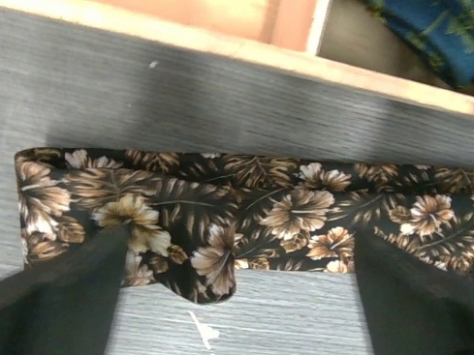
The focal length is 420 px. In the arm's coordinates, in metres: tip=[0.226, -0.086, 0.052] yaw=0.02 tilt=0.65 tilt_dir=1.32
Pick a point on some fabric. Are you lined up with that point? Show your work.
Fabric: pixel (227, 212)
Going straight down, the gripper lands at: (238, 235)
Error right in the image ≈ -0.006 m
Error up in the image ≈ 0.012 m
Image right, in the arm's axes = (cos(yaw), sin(yaw)) = (cos(0.02), sin(0.02)) = (1.000, 0.020)
Image up, in the arm's axes = (-sin(yaw), cos(yaw)) = (-0.020, 1.000)
Move = error right × image right + error up × image up = -0.006 × (1.000, 0.020) + 0.012 × (-0.020, 1.000) = (-0.006, 0.012) m
Goal = tip + move = (0.226, -0.086) + (-0.006, 0.012) = (0.220, -0.074) m
Length of the move = √((-0.006)² + 0.012²) = 0.013 m
Lined up (within 0.02 m)? 0.013 < 0.02, so yes
